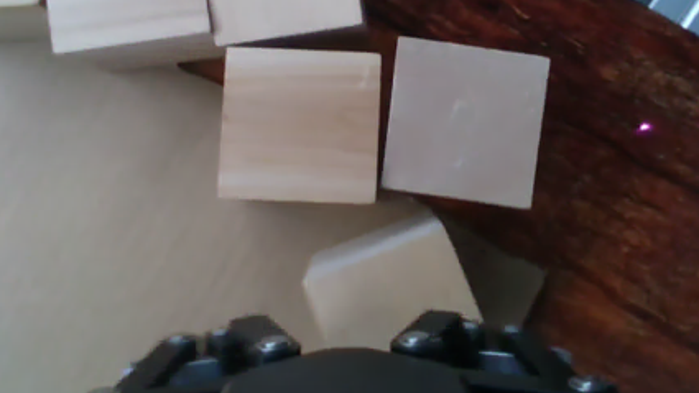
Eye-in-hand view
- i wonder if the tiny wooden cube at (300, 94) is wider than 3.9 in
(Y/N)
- N
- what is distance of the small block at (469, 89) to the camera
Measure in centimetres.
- I'd estimate 28.5 cm.
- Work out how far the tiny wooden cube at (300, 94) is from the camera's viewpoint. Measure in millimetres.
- I'd estimate 286 mm.
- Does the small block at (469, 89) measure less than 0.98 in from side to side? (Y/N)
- N
